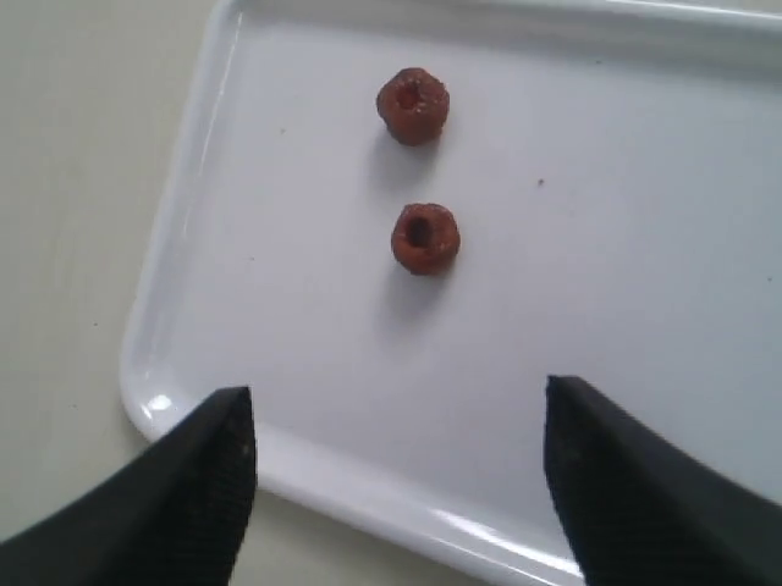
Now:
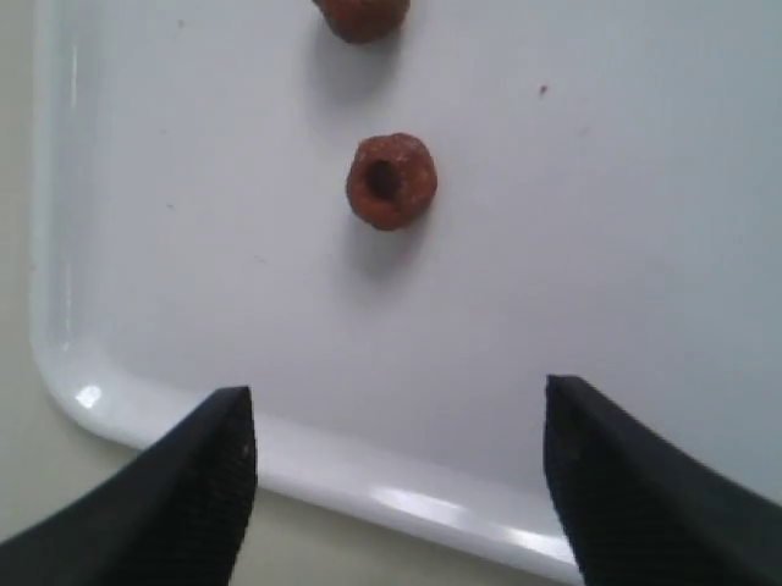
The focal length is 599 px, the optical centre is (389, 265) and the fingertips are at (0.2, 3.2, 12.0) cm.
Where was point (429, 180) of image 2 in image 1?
[455, 235]
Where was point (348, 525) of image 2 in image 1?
[364, 549]
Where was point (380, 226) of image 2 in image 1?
[414, 269]
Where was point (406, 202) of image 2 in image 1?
[436, 247]
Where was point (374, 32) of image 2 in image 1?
[421, 137]
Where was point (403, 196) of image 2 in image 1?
[434, 243]
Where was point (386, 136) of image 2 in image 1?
[424, 203]
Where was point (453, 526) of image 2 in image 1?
[462, 548]
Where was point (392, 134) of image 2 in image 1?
[429, 203]
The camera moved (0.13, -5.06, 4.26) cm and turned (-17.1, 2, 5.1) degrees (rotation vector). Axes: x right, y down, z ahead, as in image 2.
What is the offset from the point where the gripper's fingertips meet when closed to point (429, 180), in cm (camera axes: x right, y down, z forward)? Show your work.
In image 1: (455, 235)
Lens distortion: small
Without the rotation = (455, 235) rotated by (17.1, -2, -5.1) degrees = (426, 43)
Parallax in y = 43 − 180 = -137 px
Pixels from centre = 43 − 265 = -222 px
Depth = (focal length × move down − pixels from centre × move ahead) ÷ parallax = (599 × (-5.06) − (-222) × 4.26) ÷ (-137) = (-3030.94 − (-945.72)) ÷ (-137) = -2085.22 ÷ (-137) = 15.2 cm
Right of the camera = (x − centre x) × depth ÷ focal length = (429 − 389) × 15.2 ÷ 599 = 1.0 cm
Down from the camera = (y − centre y) × depth ÷ focal length = (180 − 265) × 15.2 ÷ 599 = -2.2 cm
From the fingertips = (right, down, depth) − fingertips = (1.0, -2.2, 15.2) − (0.2, 3.2, 12.0) = (0.8, -5.4, 3.2) cm
Is that point where the fingertips would close? no
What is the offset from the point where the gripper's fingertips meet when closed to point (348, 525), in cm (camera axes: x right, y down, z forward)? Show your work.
In image 1: (364, 549)
Lens distortion: small
Without the rotation = (364, 549) rotated by (17.1, -2, -5.1) degrees = (362, 354)
Parallax in y = 354 − 525 = -171 px
Pixels from centre = 354 − 265 = 89 px
Depth = (focal length × move down − pixels from centre × move ahead) ÷ parallax = (599 × (-5.06) − 89 × 4.26) ÷ (-171) = (-3030.94 − 379.14) ÷ (-171) = -3410.08 ÷ (-171) = 19.9 cm
Right of the camera = (x − centre x) × depth ÷ focal length = (348 − 389) × 19.9 ÷ 599 = -1.4 cm
Down from the camera = (y − centre y) × depth ÷ focal length = (525 − 265) × 19.9 ÷ 599 = 8.6 cm
From the fingertips = (right, down, depth) − fingertips = (-1.4, 8.6, 19.9) − (0.2, 3.2, 12.0) = (-1.6, 5.4, 7.9) cm
Is that point where the fingertips would close? no
